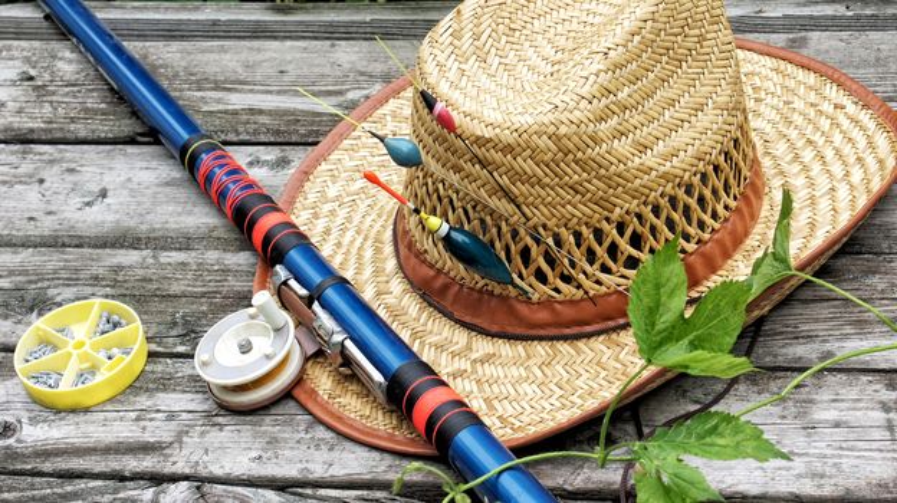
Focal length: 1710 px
Q1. Please determine how far apart the brown leather hat band located at (x=564, y=311) and the rod handle wrap located at (x=240, y=199) are. (Unit: inches)
A1. about 8.5 inches

Q2. Farther one, the fishing float located at (x=457, y=242) or the rod handle wrap located at (x=240, y=199)?
A2. the rod handle wrap

Q3. Where along the depth axis is point (x=857, y=30), counting from the camera, in inches?
A3. about 43.1 inches

Q4. what's the real distance point (x=150, y=278) to the fishing reel located at (x=276, y=348)
(Unit: inches)
A4. about 5.4 inches

Q5. Depth estimate for the brown leather hat band, please. (Unit: inches)
A5. about 33.2 inches

